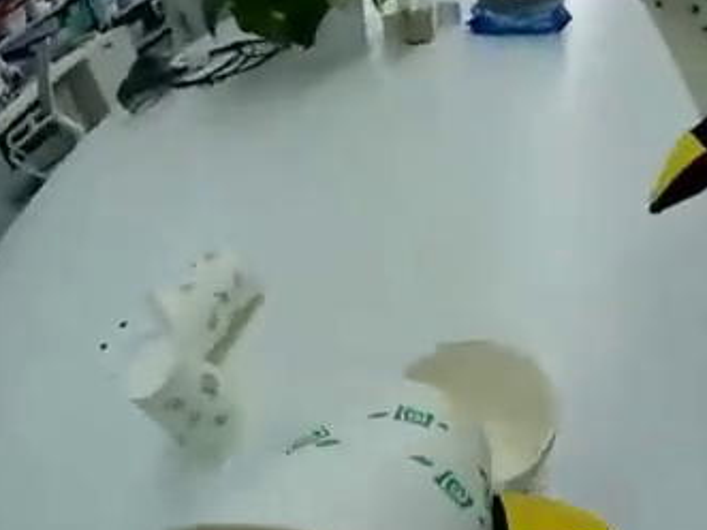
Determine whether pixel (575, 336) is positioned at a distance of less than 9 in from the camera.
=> No
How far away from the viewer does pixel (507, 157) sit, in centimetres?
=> 44.1
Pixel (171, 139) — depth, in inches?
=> 28.0
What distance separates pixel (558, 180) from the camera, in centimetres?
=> 40.0
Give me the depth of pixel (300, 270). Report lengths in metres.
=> 0.411
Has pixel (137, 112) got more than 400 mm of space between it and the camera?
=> Yes
